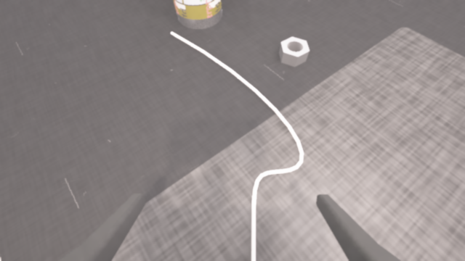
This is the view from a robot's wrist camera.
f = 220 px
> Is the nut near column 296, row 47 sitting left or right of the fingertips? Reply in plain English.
To grasp the nut near column 296, row 47, the jaws have to slide right.
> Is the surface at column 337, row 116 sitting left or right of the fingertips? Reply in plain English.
To grasp the surface at column 337, row 116, the jaws have to slide right.
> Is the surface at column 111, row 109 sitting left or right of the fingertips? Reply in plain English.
To grasp the surface at column 111, row 109, the jaws have to slide left.
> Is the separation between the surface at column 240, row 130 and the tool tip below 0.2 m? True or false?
true
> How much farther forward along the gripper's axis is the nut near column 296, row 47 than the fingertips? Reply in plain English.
Looking down the gripper's axis, the fingertips are behind the nut near column 296, row 47 by 18.7 cm.
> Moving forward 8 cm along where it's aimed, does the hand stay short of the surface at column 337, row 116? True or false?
true
